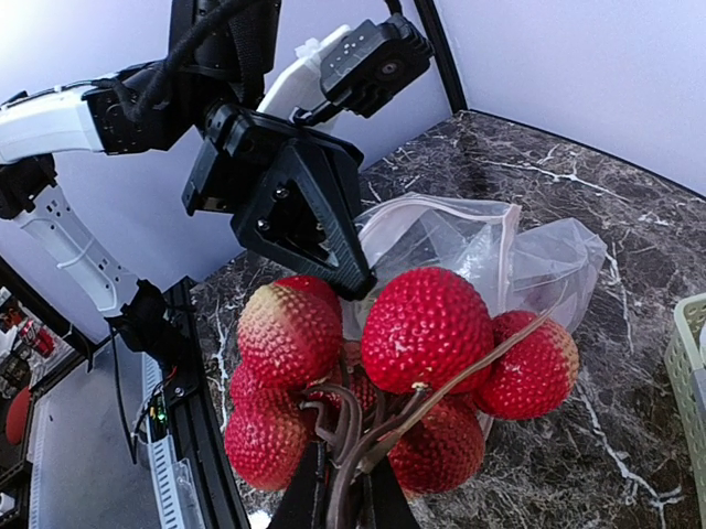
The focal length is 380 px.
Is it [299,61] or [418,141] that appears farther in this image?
[418,141]

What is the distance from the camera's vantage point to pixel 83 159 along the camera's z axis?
1.791 ft

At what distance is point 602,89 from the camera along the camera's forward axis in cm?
44.9

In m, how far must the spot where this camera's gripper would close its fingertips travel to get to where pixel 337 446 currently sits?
0.012

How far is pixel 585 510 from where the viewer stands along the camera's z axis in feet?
0.732

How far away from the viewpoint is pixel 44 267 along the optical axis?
592mm

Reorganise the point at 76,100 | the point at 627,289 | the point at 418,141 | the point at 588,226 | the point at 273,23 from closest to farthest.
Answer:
the point at 273,23 → the point at 76,100 → the point at 627,289 → the point at 588,226 → the point at 418,141

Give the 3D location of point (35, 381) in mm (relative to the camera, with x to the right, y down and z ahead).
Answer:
(-812, 308, 738)

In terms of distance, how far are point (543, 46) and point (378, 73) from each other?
0.540m

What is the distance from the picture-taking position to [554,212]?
1.516 feet

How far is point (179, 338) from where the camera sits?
1.818ft

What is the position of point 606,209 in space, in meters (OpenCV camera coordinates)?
(0.357, -0.075, 0.423)

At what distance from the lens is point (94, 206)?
594mm

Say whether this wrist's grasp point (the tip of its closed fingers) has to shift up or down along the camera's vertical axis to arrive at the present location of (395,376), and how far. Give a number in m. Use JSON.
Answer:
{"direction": "up", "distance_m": 0.023}

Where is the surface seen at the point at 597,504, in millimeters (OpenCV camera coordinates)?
(213, 200, 222)

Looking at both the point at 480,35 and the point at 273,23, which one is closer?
the point at 273,23

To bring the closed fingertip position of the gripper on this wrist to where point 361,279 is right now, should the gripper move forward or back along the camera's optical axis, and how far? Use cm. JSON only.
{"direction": "forward", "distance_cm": 7.3}

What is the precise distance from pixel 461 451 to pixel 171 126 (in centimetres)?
26.3

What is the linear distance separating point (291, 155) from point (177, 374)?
0.483 m

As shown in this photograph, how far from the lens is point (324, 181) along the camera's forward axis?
17.7 centimetres

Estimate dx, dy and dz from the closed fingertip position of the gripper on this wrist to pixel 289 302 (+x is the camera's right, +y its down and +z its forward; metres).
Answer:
(-0.018, -0.040, 0.027)

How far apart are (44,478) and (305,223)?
749 mm

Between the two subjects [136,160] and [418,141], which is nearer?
[136,160]

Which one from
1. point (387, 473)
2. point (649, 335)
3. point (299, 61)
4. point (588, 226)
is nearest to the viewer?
point (387, 473)

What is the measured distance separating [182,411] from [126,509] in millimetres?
174

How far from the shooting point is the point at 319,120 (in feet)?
0.644

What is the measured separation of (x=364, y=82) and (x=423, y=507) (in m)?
0.336
